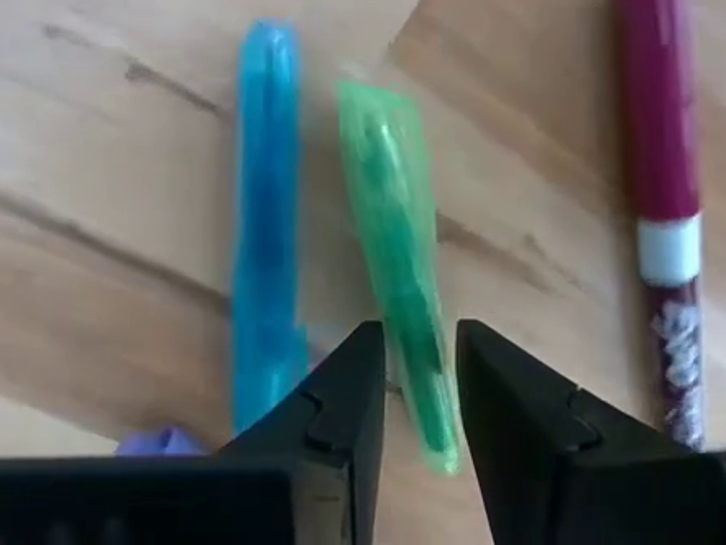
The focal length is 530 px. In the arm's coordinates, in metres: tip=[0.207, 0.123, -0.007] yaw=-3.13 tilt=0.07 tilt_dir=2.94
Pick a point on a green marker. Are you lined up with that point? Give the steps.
Green marker: at (381, 132)
Where the gripper would land: (423, 342)
Error right in the picture ≈ -0.009 m
Error up in the picture ≈ 0.042 m
Picture right, in the arm's axes = (cos(yaw), sin(yaw)) = (cos(-3.13), sin(-3.13)) = (-1.000, -0.012)
Picture up, in the arm's axes = (-sin(yaw), cos(yaw)) = (0.012, -1.000)
Move = error right × picture right + error up × picture up = -0.009 × (-1.000, -0.012) + 0.042 × (0.012, -1.000) = (0.010, -0.042) m
Target = tip + move = (0.207, 0.123) + (0.010, -0.042) = (0.217, 0.081) m
Distance to move = √(0.010² + (-0.042)²) = 0.043 m
Lined up (within 0.02 m)? 0.043 ≥ 0.02, so no
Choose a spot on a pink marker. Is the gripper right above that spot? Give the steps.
Pink marker: at (657, 68)
Where the gripper would land: (423, 342)
Error right in the picture ≈ 0.042 m
Error up in the picture ≈ 0.054 m
Picture right, in the arm's axes = (cos(yaw), sin(yaw)) = (cos(-3.13), sin(-3.13)) = (-1.000, -0.012)
Picture up, in the arm's axes = (-sin(yaw), cos(yaw)) = (0.012, -1.000)
Move = error right × picture right + error up × picture up = 0.042 × (-1.000, -0.012) + 0.054 × (0.012, -1.000) = (-0.041, -0.055) m
Target = tip + move = (0.207, 0.123) + (-0.041, -0.055) = (0.166, 0.068) m
Distance to move = √((-0.041)² + (-0.055)²) = 0.069 m
Lined up (within 0.02 m)? 0.069 ≥ 0.02, so no
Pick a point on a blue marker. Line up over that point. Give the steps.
Blue marker: at (268, 337)
Where the gripper would land: (423, 342)
Error right in the picture ≈ -0.031 m
Error up in the picture ≈ 0.003 m
Picture right, in the arm's axes = (cos(yaw), sin(yaw)) = (cos(-3.13), sin(-3.13)) = (-1.000, -0.012)
Picture up, in the arm's axes = (-sin(yaw), cos(yaw)) = (0.012, -1.000)
Move = error right × picture right + error up × picture up = -0.031 × (-1.000, -0.012) + 0.003 × (0.012, -1.000) = (0.031, -0.003) m
Target = tip + move = (0.207, 0.123) + (0.031, -0.003) = (0.238, 0.120) m
Distance to move = √(0.031² + (-0.003)²) = 0.031 m
Lined up before the move (within 0.02 m)? 0.031 ≥ 0.02, so no
